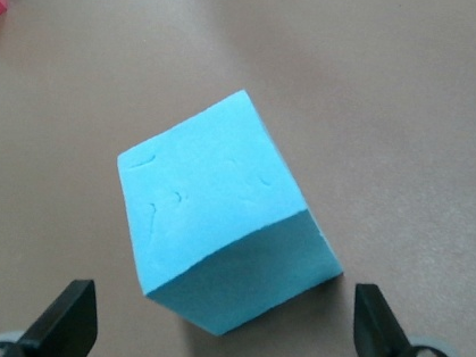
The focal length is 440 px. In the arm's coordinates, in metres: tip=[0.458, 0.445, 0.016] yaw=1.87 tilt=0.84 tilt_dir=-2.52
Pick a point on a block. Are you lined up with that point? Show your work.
Block: pixel (228, 243)
Going straight down, the gripper lands at: (229, 292)
Offset right in the picture: about 0.016 m
Offset up in the picture: about 0.001 m
Picture right, in the arm's axes = (cos(yaw), sin(yaw)) = (cos(1.87), sin(1.87)) = (-0.295, 0.956)
Picture up, in the arm's axes = (-sin(yaw), cos(yaw)) = (-0.956, -0.295)
Move = offset right * picture right + offset up * picture up = 0.016 * (-0.295, 0.956) + 0.001 * (-0.956, -0.295) = (-0.006, 0.015) m
Target = tip + move = (0.458, 0.445) + (-0.006, 0.015) = (0.452, 0.460) m
Distance to move = sqrt((-0.006)^2 + 0.015^2) = 0.016 m
Lined up (within 0.02 m)? 0.016 < 0.02, so yes
